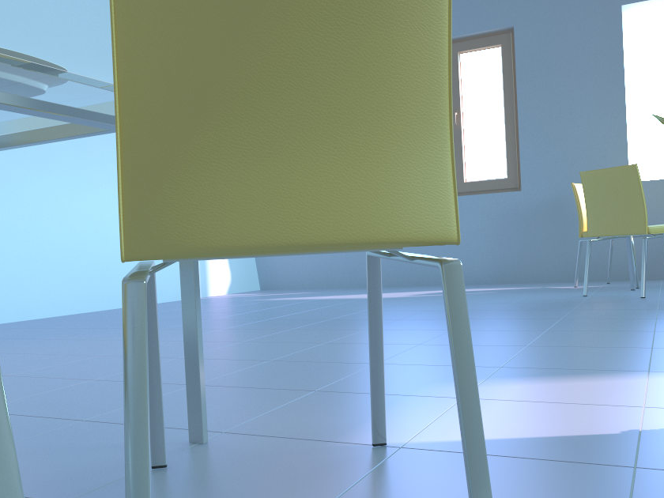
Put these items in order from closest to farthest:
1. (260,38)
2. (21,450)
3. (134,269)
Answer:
1. (260,38)
2. (134,269)
3. (21,450)

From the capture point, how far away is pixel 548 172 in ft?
17.5

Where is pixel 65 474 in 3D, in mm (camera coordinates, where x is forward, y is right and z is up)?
(1087, -420, -355)

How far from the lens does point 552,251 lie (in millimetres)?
5349

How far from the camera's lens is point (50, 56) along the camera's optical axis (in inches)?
183

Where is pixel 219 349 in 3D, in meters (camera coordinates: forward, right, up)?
(2.47, -0.40, -0.36)

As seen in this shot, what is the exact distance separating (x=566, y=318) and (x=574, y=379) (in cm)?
131

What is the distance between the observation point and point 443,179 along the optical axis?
30.1 inches

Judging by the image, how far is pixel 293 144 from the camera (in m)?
0.72

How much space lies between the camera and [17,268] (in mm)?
4200

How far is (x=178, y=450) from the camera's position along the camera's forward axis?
1.19 metres

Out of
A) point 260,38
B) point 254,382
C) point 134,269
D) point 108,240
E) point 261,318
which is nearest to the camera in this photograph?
point 260,38

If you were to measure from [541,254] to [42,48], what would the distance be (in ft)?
12.6

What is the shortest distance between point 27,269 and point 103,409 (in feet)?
9.92

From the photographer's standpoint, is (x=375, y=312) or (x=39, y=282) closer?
(x=375, y=312)

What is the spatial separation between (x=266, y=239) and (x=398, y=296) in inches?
161

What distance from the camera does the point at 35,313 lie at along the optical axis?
14.1 ft

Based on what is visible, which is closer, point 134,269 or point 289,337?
point 134,269

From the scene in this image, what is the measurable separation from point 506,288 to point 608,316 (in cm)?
201

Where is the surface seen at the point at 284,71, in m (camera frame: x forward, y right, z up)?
(0.71, -0.05, 0.18)

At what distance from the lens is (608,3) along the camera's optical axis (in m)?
5.15

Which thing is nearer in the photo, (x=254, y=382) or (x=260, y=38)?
(x=260, y=38)

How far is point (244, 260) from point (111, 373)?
4261 mm
